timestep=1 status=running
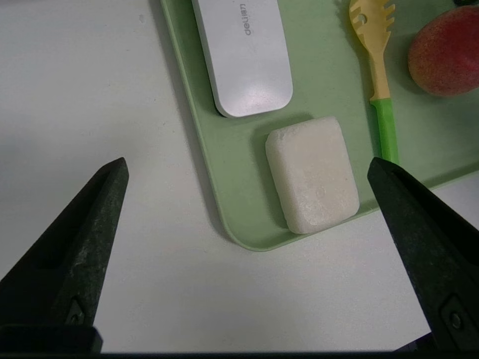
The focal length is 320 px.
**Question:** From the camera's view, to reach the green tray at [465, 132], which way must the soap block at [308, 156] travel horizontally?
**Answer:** Right

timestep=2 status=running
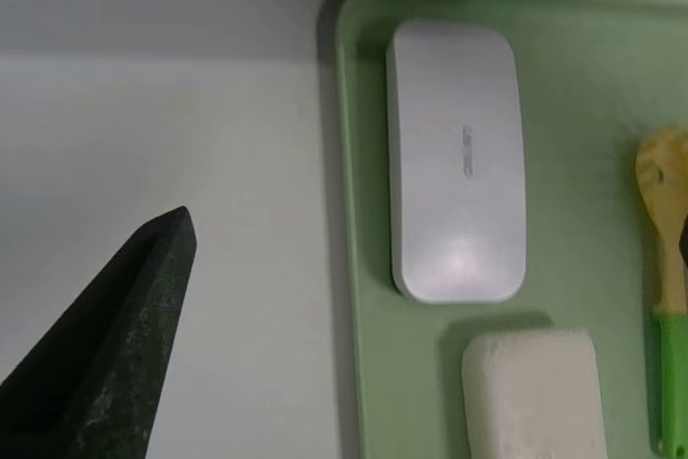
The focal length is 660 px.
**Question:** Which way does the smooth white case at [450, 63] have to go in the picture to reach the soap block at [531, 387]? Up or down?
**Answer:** Down

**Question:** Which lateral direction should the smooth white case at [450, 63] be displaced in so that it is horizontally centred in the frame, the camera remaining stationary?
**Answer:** Left

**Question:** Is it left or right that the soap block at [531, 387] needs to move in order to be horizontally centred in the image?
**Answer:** Left

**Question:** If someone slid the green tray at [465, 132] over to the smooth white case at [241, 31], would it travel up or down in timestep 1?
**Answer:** Up

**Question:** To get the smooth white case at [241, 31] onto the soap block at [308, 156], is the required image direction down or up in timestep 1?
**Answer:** Down

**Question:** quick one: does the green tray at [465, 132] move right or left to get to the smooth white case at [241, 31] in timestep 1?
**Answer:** Left

